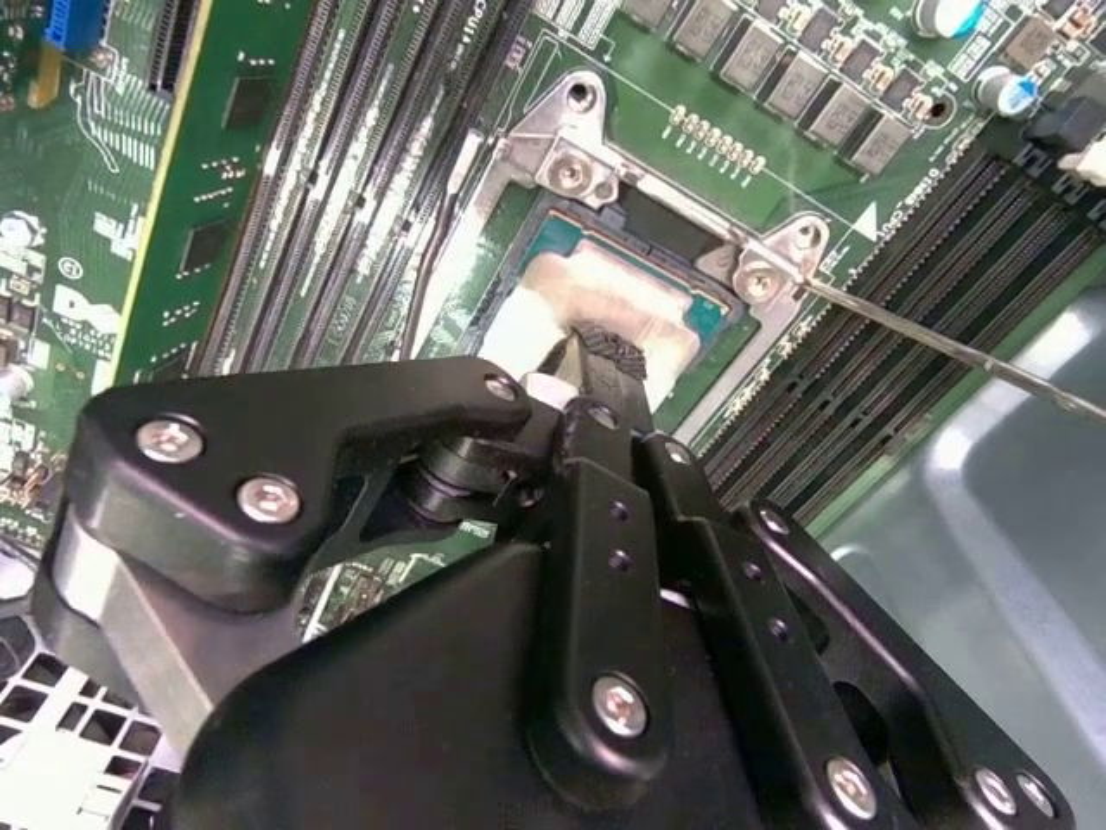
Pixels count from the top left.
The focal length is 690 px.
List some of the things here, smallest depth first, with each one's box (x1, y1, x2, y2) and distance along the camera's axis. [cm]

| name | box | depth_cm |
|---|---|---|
| green motherboard | [0, 0, 1106, 546] | 11.6 |
| cylindrical capacitor | [975, 66, 1039, 119] | 12.3 |
| black memory slot | [292, 2, 468, 367] | 12.9 |
| black memory slot | [242, 0, 404, 370] | 13.0 |
| black memory slot | [197, 0, 340, 375] | 15.9 |

